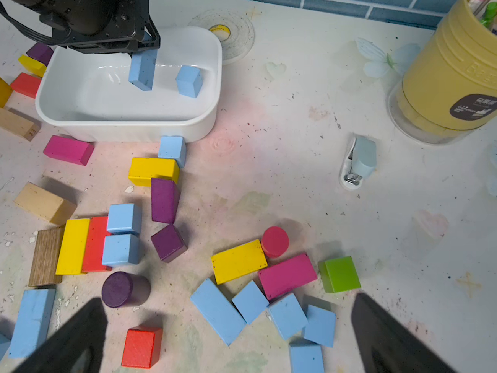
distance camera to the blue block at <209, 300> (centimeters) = 28
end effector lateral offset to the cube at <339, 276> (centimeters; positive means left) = -12
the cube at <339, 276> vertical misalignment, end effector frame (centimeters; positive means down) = 14
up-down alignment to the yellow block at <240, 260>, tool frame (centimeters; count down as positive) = 14
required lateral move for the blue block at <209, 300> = left
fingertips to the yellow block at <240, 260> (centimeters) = 21
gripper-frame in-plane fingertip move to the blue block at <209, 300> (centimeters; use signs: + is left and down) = [2, 16]
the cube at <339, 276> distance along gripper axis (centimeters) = 13
